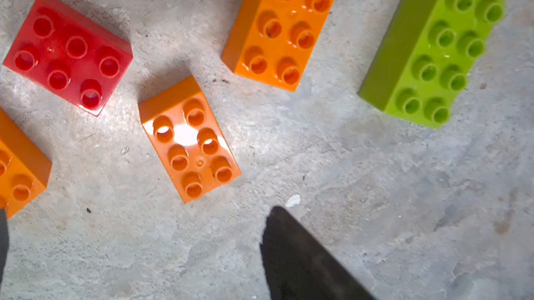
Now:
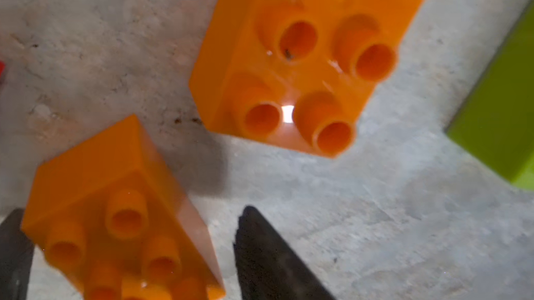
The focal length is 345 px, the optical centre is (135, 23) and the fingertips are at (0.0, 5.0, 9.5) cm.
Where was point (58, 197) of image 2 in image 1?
[158, 110]
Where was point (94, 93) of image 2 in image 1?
[172, 62]
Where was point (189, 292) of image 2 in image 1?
[223, 165]
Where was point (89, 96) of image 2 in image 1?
[170, 64]
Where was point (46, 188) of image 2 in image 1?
[150, 109]
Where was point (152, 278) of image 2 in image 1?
[205, 151]
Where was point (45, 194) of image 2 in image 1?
[150, 110]
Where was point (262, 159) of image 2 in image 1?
[260, 107]
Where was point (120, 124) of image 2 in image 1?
[185, 80]
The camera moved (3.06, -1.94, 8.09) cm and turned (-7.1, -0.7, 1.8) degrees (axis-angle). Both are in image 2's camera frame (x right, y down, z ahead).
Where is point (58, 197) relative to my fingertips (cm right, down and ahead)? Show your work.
In image 1: (158, 110)
Lens distortion: small
With the camera's turn undone = (158, 110) rotated by (7.1, 0.7, -1.8) degrees = (164, 65)
Shift in y = 65 - 197 = -132 px
Pixels from centre = 65 - 23 = 42 px
Depth = (focal length · move down - pixels from centre · move ahead) / shift = (345 · (-1.94) - 42 · 8.09) / (-132) = (-669.3 - 339.78) / (-132) = -1009.08 / (-132) = 7.6 cm
Right of the camera ≈ -1.7 cm
Down from the camera ≈ 3.6 cm
Offset = (right, down, depth) - fingertips = (-1.7, 3.6, 7.6) - (0.0, 5.0, 9.5) = (-1.7, -1.4, -1.9) cm
Is that point where the fingertips would close? no
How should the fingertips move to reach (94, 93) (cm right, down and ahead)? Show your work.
In image 1: (172, 62)
Lens distortion: small
With the camera's turn undone = (172, 62) rotated by (7.1, 0.7, -1.8) degrees = (177, 18)
Shift in x = 177 - 94 = 83 px
Pixels from centre = 177 - 135 = 42 px
Depth = (focal length · move right - pixels from centre · move ahead) / shift = (345 · 3.06 - 42 · 8.09) / 83 = (1055.7 - 339.78) / 83 = 715.92 / 83 = 8.6 cm
Right of the camera ≈ -1.0 cm
Down from the camera ≈ 1.6 cm
Offset = (right, down, depth) - fingertips = (-1.0, 1.6, 8.6) - (0.0, 5.0, 9.5) = (-1.0, -3.4, -0.9) cm
Is that point where the fingertips would close? no
